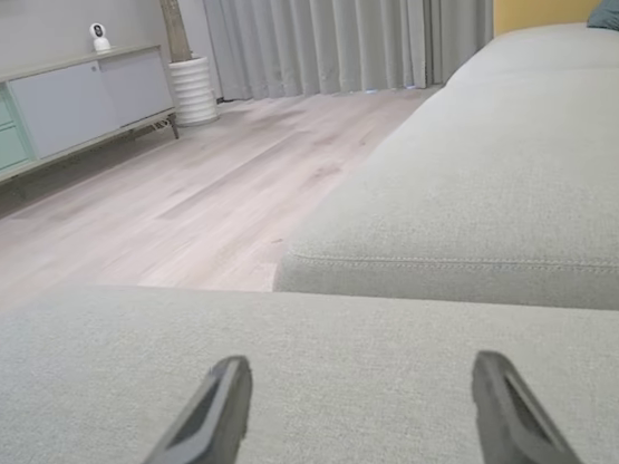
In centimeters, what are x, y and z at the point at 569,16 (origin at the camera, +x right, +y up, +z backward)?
(113.3, 93.5, -247.7)

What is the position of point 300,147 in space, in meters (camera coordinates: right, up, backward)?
(-0.038, 0.386, -2.701)

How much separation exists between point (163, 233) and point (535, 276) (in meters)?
1.50

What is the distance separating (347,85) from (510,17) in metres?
1.53

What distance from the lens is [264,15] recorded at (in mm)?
4114

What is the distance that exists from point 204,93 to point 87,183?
3.967 ft

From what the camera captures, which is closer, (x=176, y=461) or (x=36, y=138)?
(x=176, y=461)

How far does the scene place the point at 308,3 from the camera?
3.96 metres

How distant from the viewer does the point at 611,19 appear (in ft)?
6.86

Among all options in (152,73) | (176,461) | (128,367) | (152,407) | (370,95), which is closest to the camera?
(176,461)

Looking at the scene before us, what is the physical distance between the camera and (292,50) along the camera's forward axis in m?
4.12

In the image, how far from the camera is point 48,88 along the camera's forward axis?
2.59 meters

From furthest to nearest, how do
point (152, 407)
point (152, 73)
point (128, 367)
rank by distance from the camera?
1. point (152, 73)
2. point (128, 367)
3. point (152, 407)

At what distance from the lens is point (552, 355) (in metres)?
0.35

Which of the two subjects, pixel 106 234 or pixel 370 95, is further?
pixel 370 95

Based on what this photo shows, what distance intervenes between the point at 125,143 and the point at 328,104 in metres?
1.26

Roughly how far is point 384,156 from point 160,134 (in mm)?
2835

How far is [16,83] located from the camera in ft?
8.01

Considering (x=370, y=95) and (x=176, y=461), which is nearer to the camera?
(x=176, y=461)

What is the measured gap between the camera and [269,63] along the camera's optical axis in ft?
13.86

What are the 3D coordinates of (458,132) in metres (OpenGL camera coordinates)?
(0.261, 0.172, -0.982)

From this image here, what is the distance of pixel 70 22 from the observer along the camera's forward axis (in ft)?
10.44

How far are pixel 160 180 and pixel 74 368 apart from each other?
2172 millimetres
